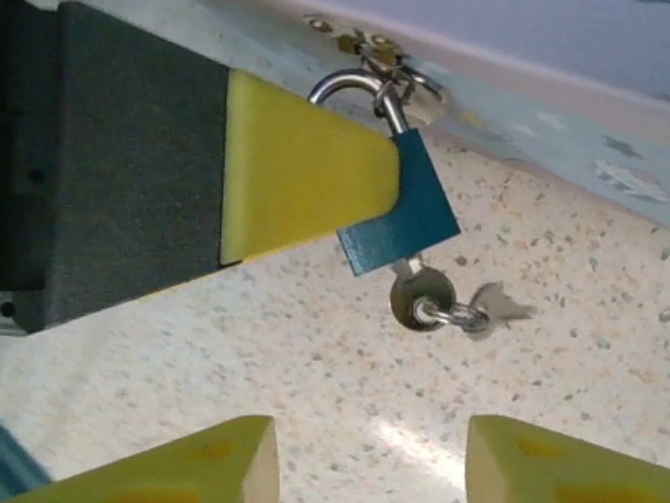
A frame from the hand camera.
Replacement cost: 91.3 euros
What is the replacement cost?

91.3 euros

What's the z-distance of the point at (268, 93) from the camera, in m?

roughly 0.114 meters

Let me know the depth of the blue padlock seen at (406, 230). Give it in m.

roughly 0.131 meters

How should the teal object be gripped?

By its flat body, without bending the key

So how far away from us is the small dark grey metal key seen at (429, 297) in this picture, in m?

roughly 0.139 meters

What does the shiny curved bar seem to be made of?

Metal, probably steel

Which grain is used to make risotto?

Rice, often arborio

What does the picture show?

A gripper with yellow tips is near a teal padlock with a key in it, hooked to the latch of a pale patterned box on a speckled surface.

